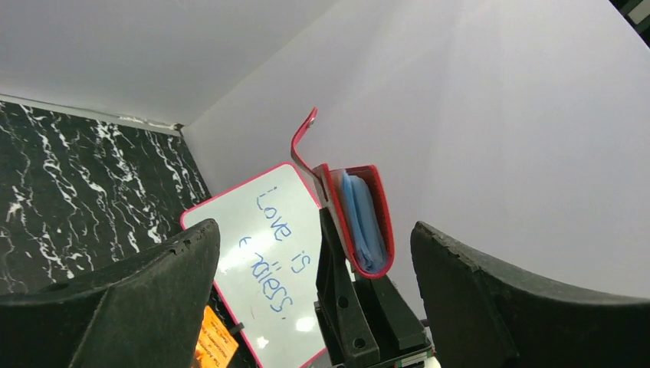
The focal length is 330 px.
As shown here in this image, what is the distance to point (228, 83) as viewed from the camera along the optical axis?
0.918 metres

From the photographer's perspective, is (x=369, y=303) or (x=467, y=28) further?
(x=467, y=28)

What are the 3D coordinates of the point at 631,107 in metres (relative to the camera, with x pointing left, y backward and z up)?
(-0.584, -0.612, 0.148)

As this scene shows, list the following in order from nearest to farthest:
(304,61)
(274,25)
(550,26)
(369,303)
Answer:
(369,303) < (550,26) < (274,25) < (304,61)

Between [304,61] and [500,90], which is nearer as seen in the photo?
[500,90]

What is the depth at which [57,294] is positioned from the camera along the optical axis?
6.6 cm

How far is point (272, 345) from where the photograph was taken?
69.6cm

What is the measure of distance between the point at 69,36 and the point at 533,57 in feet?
2.880

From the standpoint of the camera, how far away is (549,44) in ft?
2.183

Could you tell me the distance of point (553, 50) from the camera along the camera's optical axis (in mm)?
662

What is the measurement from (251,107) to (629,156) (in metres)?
0.846

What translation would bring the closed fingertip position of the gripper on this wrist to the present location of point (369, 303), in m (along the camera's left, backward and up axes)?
(-0.041, -0.104, -0.072)

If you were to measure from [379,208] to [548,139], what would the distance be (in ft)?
2.076

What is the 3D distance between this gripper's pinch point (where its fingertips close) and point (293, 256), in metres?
0.636

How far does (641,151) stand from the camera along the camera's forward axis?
0.606 meters

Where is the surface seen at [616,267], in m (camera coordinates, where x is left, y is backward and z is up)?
(-0.563, -0.619, -0.151)

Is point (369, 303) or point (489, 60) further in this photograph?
point (489, 60)

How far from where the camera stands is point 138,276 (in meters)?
0.083

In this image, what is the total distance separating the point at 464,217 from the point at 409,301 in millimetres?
228

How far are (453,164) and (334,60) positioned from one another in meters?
0.388

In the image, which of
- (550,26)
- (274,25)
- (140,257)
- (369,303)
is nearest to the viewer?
(140,257)

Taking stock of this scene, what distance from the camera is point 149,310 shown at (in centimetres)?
8.7

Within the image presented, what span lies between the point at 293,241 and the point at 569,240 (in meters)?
0.569

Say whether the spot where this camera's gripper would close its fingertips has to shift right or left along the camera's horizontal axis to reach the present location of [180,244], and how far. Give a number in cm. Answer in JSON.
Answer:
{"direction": "left", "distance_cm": 4.4}

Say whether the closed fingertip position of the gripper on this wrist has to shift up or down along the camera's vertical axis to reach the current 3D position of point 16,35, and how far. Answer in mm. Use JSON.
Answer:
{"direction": "up", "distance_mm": 257}

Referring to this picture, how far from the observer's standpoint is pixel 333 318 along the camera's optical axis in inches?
10.17

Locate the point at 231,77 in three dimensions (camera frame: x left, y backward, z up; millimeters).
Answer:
(238, -903, 299)
